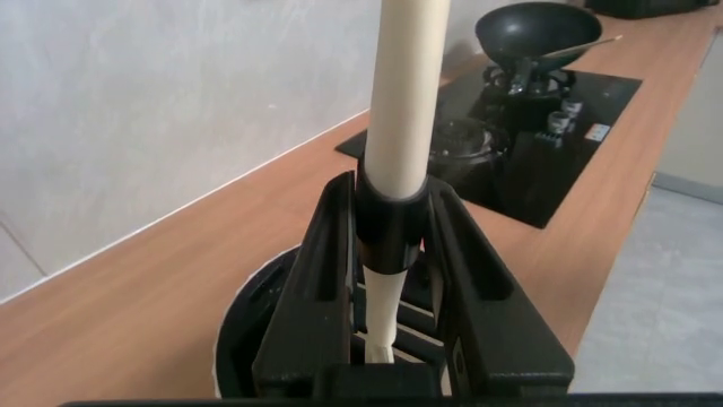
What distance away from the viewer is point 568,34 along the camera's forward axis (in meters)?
0.965

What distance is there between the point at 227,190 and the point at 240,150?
0.079 meters

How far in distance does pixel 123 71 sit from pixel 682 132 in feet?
6.575

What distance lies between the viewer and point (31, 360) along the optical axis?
0.377 metres

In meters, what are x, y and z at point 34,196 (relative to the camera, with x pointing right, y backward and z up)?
(-0.405, -0.446, 0.015)

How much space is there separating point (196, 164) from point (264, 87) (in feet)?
0.582

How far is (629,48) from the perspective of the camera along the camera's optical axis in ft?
3.996

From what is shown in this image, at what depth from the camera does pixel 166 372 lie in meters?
0.362

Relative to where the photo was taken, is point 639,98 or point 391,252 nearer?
point 391,252

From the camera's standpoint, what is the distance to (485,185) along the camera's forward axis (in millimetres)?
606

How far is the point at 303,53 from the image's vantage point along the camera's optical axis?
0.670 metres

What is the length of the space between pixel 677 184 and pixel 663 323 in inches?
31.35

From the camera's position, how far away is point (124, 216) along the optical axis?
53.2 centimetres

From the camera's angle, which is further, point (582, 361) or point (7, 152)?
point (582, 361)

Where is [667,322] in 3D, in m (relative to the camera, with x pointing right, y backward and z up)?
(1.027, -1.212, -0.386)

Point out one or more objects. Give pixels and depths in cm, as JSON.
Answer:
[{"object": "dark wok", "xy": [538, 28], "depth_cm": 101.4}]

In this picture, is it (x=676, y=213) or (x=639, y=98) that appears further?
(x=676, y=213)

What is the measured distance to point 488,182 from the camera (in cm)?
61.2
